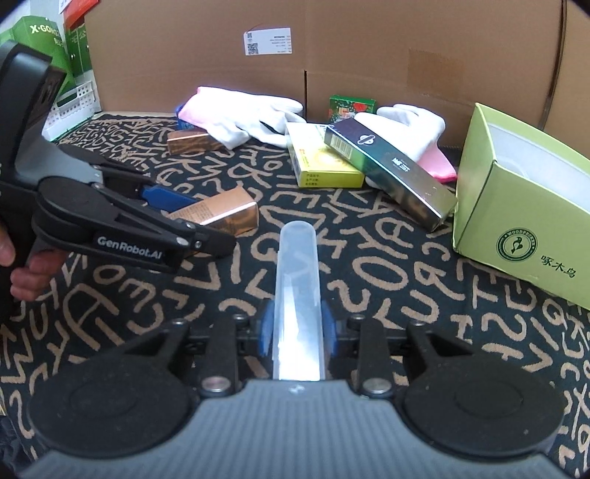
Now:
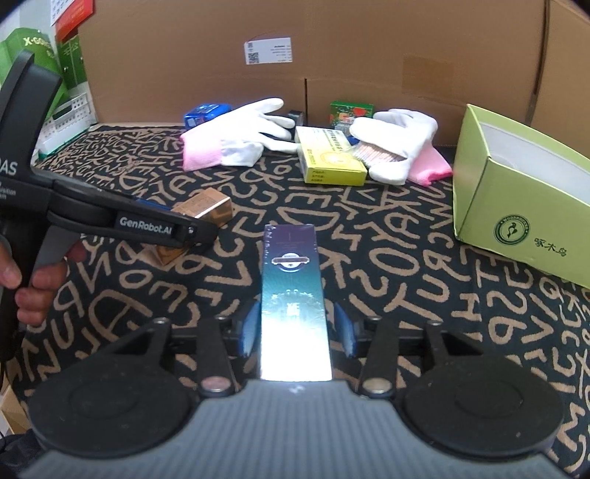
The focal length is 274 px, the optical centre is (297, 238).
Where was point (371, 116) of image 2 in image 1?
[373, 112]
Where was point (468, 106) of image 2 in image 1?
[477, 105]
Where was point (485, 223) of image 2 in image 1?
[487, 235]
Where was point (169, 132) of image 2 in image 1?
[167, 123]
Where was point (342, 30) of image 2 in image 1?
[345, 20]
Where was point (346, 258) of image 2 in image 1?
[325, 267]
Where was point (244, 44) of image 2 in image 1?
[244, 34]
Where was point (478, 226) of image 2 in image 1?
[479, 237]
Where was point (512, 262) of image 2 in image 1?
[514, 281]
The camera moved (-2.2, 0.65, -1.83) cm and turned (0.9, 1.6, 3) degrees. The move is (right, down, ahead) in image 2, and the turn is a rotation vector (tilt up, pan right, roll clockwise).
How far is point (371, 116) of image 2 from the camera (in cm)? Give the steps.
Match in image 1: (373, 112)
Lens distortion: too large to triangulate
Depth by eye ≈ 33.7 cm
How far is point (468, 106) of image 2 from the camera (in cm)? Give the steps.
Match in image 1: (477, 105)
Lens distortion: too large to triangulate
Depth by eye ≈ 24.6 cm
